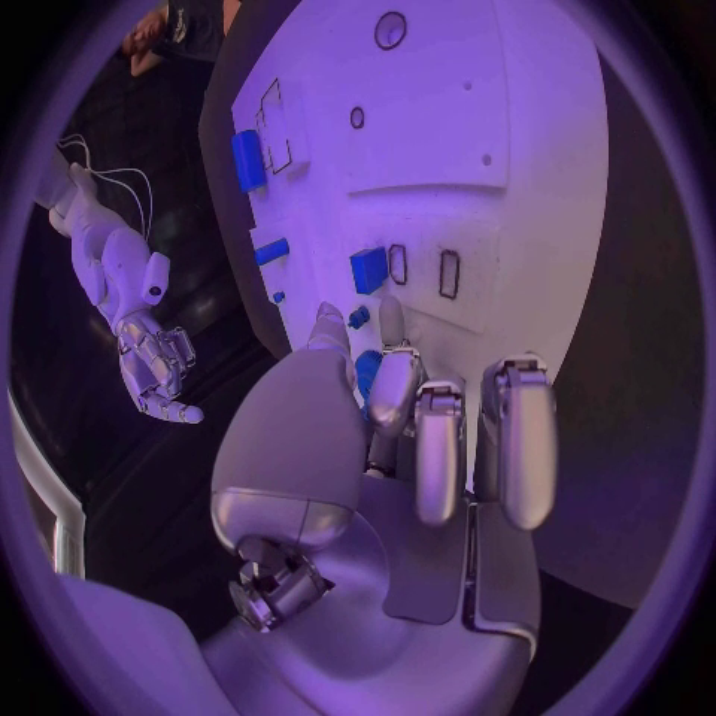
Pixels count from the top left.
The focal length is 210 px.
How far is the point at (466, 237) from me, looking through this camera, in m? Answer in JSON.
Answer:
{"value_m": 0.095}
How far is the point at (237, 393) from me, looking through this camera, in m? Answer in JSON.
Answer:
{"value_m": 0.899}
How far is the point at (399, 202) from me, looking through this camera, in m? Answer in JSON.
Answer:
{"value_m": 0.113}
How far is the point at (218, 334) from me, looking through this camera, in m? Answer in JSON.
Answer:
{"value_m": 0.963}
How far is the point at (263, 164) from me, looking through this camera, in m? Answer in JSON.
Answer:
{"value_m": 0.169}
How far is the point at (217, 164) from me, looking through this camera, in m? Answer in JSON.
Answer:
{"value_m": 0.244}
